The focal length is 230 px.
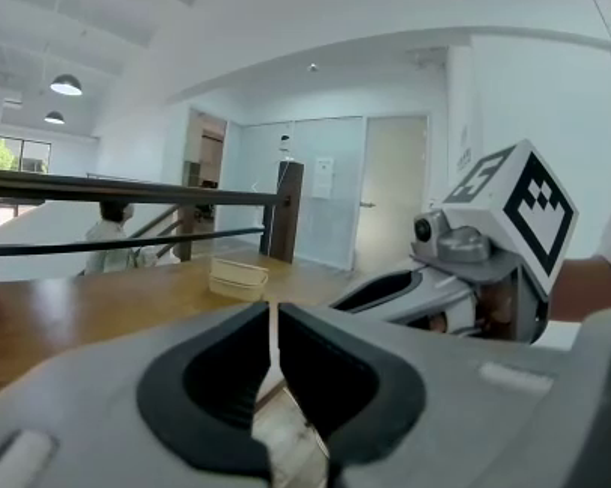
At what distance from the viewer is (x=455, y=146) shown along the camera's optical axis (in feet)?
6.448

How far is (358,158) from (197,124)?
8.977 feet

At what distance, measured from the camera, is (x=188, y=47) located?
6.022 ft

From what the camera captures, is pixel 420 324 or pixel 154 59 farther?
pixel 154 59

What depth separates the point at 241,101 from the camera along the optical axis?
3.474 meters

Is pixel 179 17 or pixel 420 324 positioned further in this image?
pixel 179 17

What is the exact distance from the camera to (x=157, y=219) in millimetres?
2043

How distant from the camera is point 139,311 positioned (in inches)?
17.62

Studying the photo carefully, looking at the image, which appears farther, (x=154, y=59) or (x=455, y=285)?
(x=154, y=59)

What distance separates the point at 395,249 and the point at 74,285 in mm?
3276

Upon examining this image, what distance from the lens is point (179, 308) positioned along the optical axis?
1.675 feet

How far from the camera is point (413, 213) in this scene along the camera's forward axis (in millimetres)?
2957

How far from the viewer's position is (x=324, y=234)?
352.5 cm

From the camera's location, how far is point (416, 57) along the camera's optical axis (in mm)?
2350

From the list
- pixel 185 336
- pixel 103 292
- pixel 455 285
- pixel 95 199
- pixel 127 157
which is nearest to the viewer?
pixel 185 336

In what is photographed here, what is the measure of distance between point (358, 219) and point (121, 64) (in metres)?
5.176

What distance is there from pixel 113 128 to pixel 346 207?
4805 millimetres

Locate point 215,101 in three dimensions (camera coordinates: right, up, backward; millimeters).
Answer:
(-1458, 2314, -3047)

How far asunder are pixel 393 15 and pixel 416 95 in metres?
1.911

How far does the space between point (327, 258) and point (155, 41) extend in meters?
4.459

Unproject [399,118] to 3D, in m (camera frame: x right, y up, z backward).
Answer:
(1.362, 1.669, -2.752)

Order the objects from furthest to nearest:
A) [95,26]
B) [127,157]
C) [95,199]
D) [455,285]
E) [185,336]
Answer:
[127,157] > [95,26] > [95,199] > [455,285] > [185,336]

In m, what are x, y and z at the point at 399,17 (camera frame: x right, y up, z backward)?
(0.670, 1.373, -0.957)
